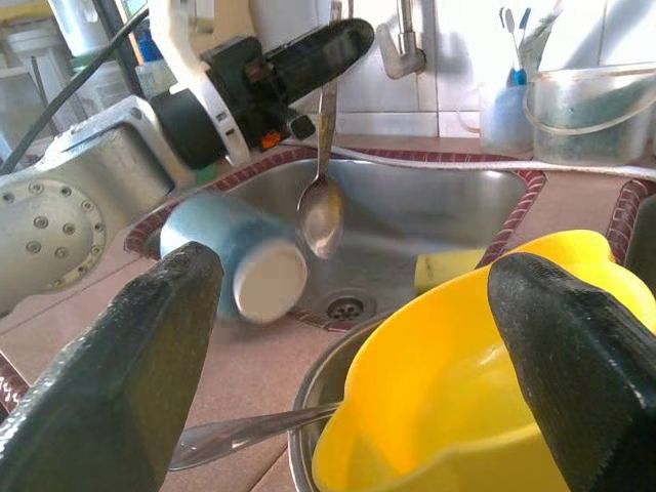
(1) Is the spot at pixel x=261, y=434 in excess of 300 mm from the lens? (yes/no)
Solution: no
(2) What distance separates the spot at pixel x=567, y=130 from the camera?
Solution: approx. 396 mm
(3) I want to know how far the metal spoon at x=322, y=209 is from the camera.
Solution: approx. 291 mm
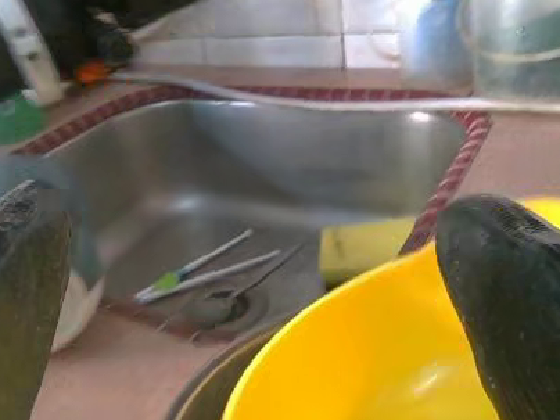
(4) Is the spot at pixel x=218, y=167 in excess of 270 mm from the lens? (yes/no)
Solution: yes
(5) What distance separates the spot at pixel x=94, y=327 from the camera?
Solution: approx. 281 mm
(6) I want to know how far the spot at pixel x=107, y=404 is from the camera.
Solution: approx. 240 mm
